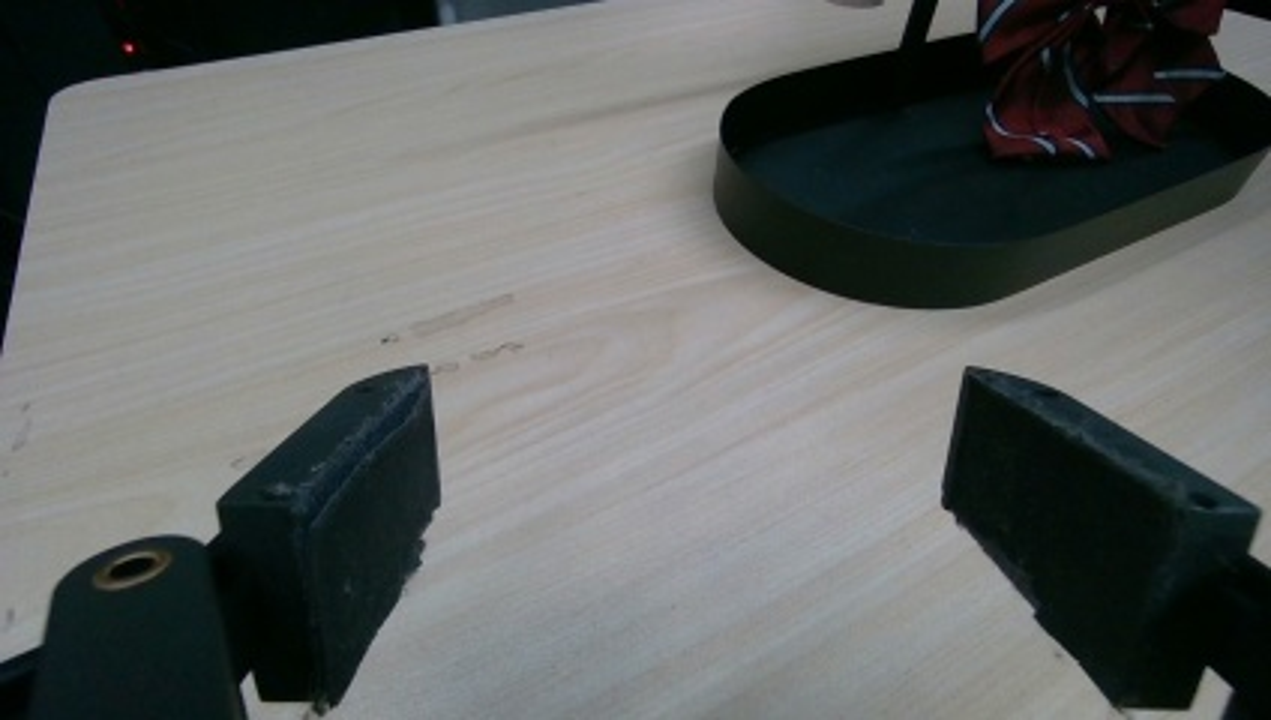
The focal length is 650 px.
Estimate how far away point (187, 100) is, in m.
0.378
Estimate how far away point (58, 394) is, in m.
0.221
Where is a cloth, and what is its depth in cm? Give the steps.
Position in the image: (1110, 61)
Opposite edges: (1002, 79), (1218, 79)
Size in pixels = 1218 − 1002 = 216 px
Physical size ≈ 10.7 cm
Depth = focal length × physical size / size in pixels = 650 × 10.7 / 216 = 32.2 cm
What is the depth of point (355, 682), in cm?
15.8
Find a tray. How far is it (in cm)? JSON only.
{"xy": [867, 199], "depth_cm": 30.5}
